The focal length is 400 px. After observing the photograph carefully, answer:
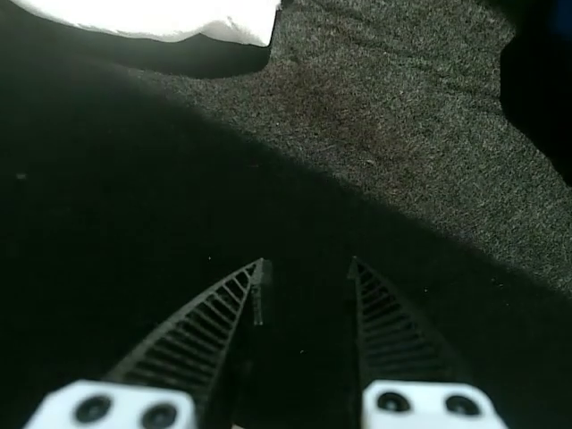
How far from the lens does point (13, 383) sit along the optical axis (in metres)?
0.21

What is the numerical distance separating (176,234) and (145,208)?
2.0 cm

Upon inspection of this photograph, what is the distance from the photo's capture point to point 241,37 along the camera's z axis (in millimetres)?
192

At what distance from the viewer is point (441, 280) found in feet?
0.69

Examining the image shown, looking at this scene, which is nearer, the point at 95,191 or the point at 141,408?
the point at 141,408

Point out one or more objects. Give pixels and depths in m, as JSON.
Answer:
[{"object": "white shirt", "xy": [160, 17], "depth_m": 0.187}]

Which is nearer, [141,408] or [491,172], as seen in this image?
[141,408]

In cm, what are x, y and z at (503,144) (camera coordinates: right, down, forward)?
(11.1, -3.3, 20.5)

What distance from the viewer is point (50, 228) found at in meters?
0.20

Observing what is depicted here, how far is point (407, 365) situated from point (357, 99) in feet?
0.47

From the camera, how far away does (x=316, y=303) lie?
0.21 metres

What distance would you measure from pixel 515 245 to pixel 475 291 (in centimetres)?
3.2

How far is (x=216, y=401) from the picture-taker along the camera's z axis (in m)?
0.09

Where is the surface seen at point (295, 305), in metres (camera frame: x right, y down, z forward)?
(0.007, 0.050, 0.210)

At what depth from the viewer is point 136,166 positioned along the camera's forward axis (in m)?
0.20

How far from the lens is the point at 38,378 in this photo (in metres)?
0.21

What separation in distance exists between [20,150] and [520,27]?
25.0 centimetres
